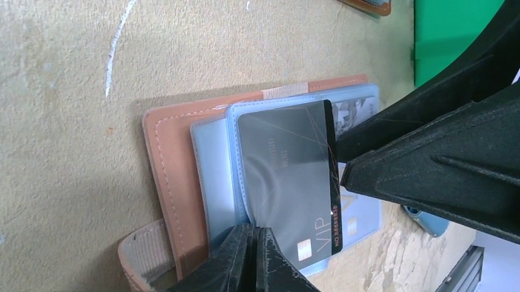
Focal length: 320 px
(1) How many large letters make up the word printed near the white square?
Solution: Three
(2) Tell me the gap between the fingertips and the black card located at (285, 170). Give it in cm. Answer in a sentence.
Solution: From the end effector fingertips to the black card located at (285, 170) it is 3.3 centimetres.
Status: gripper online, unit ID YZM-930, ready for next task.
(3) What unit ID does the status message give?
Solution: YZM-930
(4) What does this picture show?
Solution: A black gripper is close to a pink-brown and light blue wallet-like item with a dark grey VIP card on it, lying on a beige surface.
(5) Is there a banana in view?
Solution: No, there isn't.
